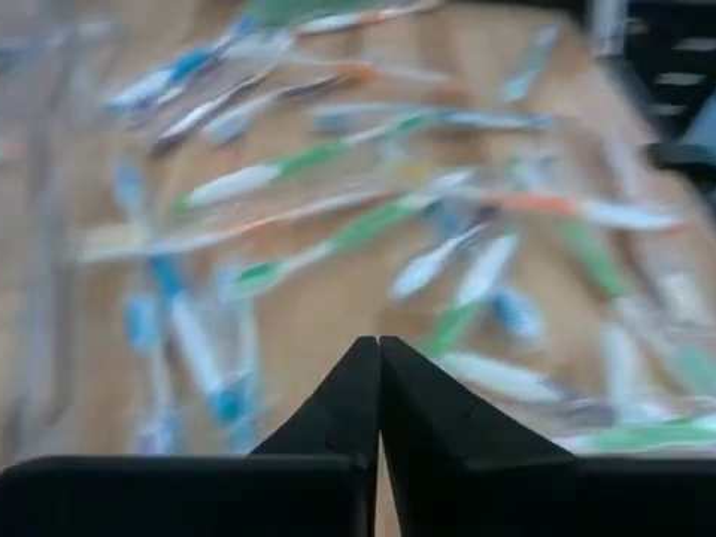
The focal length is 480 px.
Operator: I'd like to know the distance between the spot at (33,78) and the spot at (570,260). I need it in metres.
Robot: 0.416
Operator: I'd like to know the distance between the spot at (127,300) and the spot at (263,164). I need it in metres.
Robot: 0.123
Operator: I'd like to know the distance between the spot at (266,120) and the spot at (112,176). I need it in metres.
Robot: 0.118
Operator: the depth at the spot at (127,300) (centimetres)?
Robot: 24.3
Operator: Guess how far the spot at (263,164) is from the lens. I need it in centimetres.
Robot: 31.3
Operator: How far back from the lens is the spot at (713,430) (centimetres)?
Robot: 21.5
